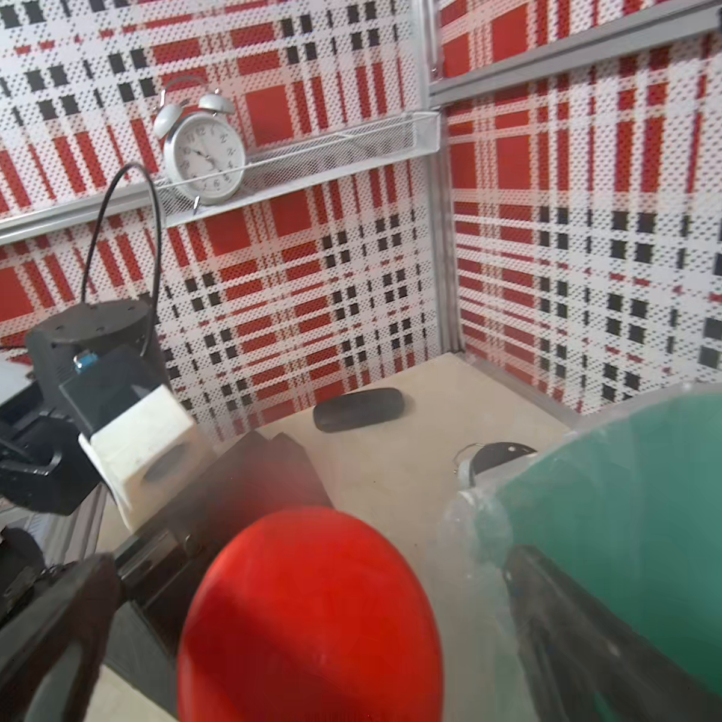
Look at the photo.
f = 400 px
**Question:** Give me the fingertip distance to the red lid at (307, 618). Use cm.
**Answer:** 0.7 centimetres

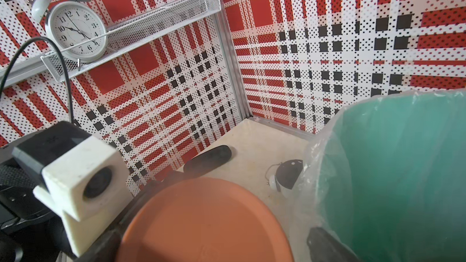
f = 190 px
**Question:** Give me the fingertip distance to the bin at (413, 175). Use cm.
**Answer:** 27.0 centimetres

